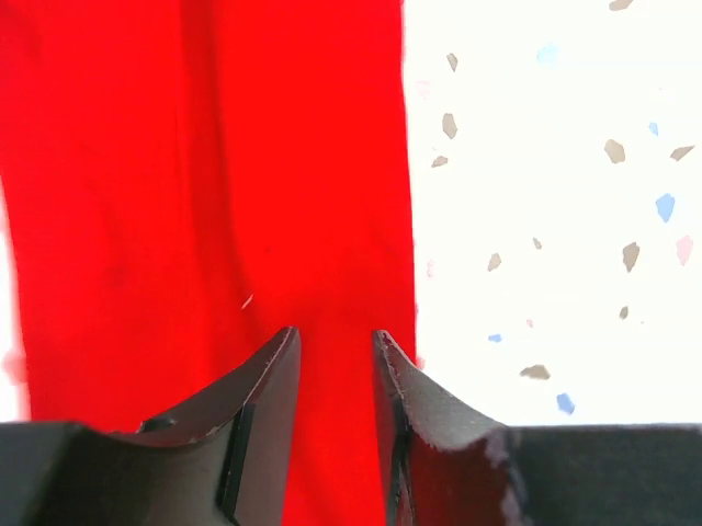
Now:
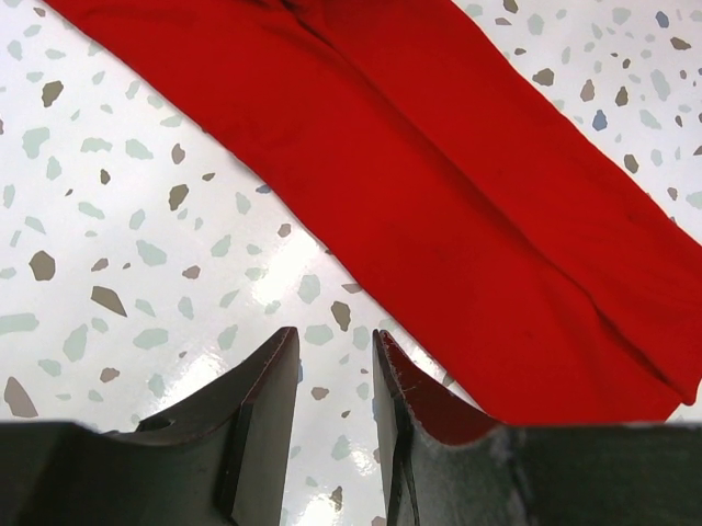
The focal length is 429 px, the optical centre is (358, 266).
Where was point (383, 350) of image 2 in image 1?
on the gripper
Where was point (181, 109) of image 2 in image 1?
out of view
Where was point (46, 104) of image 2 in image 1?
out of view
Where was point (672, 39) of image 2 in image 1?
out of view
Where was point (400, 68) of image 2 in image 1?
out of view
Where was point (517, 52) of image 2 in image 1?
out of view
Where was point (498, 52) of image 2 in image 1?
out of view
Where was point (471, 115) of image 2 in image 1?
out of view
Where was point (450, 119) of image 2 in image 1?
out of view
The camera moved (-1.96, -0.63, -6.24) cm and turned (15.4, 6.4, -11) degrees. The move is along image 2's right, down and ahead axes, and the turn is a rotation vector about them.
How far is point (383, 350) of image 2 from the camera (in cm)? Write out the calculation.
Same point in image 1: it moves with the camera, so can't triangulate
Depth ≈ 12.0 cm
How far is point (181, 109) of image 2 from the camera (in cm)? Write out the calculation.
Same point in image 1: out of view, so can't triangulate
Depth ≈ 28.9 cm
